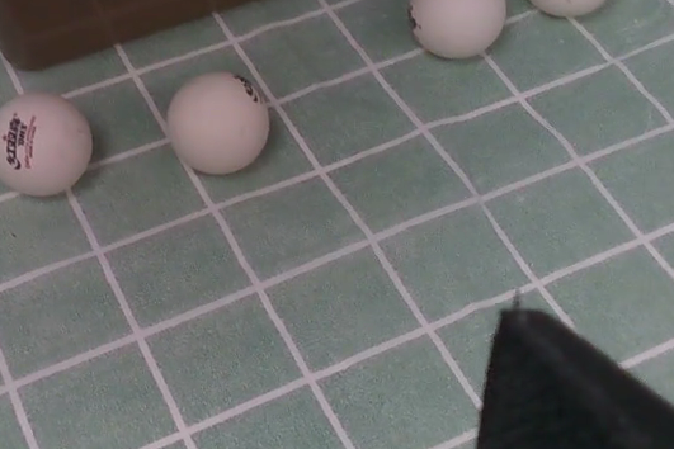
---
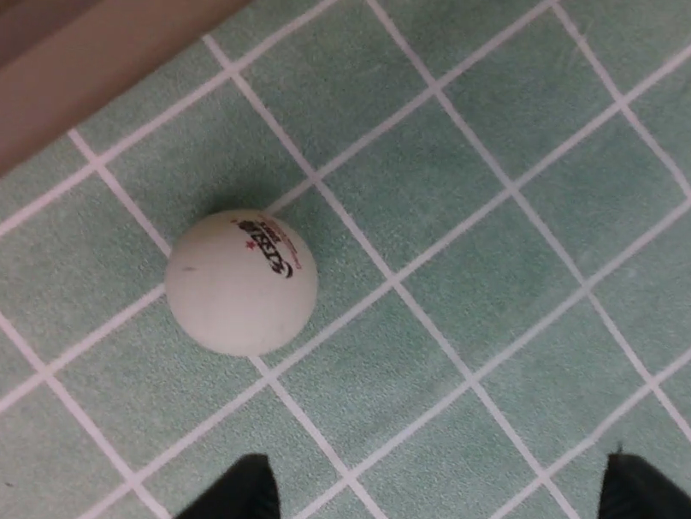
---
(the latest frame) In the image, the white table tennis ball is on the left.
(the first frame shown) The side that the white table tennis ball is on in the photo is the left.
